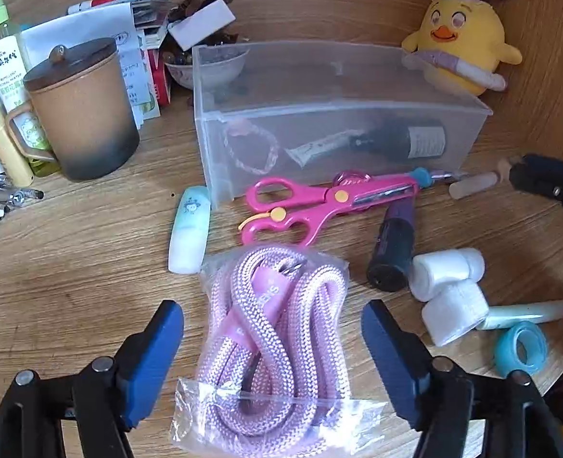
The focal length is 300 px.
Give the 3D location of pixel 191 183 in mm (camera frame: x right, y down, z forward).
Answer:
(-73, -38, 233)

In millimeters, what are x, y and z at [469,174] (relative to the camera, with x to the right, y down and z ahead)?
(196, -56, 261)

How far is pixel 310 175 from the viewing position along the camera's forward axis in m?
0.223

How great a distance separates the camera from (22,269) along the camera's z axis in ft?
0.554

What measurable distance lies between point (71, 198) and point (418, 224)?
0.980 feet

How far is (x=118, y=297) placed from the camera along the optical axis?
0.165m

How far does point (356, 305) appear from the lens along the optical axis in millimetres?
171

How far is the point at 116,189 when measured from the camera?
0.227m

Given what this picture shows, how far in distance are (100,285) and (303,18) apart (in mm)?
420

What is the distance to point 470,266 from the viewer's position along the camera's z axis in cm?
15.8

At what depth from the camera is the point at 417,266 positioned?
0.163 meters

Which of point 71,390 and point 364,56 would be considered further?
point 364,56

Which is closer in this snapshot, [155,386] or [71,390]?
[71,390]

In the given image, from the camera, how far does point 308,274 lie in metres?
0.148

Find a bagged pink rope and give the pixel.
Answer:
(270,350)

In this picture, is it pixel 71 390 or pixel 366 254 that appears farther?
pixel 366 254

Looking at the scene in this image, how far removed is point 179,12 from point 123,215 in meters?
0.253

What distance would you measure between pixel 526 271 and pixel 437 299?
0.433ft
